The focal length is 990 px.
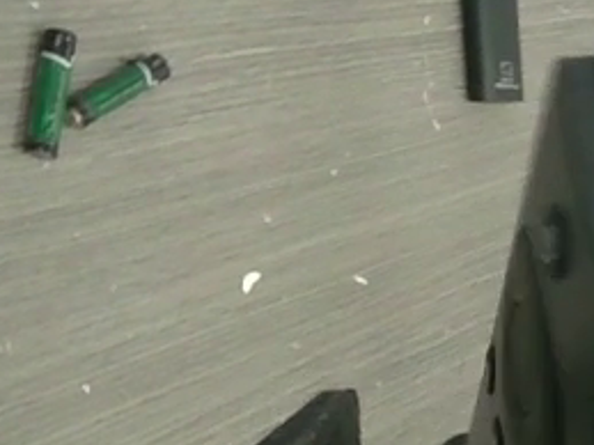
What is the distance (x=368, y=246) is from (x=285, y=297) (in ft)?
0.182

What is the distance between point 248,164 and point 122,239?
0.219 ft

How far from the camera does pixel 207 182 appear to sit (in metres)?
0.405

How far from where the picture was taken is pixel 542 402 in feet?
0.373

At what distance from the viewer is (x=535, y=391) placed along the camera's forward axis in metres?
0.116

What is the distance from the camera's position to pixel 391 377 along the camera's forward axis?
1.562ft

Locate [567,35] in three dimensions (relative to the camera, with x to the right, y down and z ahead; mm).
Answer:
(166, -115, 593)

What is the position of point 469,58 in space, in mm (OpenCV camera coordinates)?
(91, -86, 519)

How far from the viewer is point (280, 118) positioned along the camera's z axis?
0.432 m

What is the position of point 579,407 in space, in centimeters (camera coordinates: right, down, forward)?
(3.0, 1.9, 10.0)

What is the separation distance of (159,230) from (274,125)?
0.073 meters

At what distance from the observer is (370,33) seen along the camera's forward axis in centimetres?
47.2

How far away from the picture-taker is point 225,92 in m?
0.412

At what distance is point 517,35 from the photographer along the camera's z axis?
0.534 metres

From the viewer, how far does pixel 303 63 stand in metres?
0.443

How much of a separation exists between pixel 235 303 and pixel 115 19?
0.384 feet
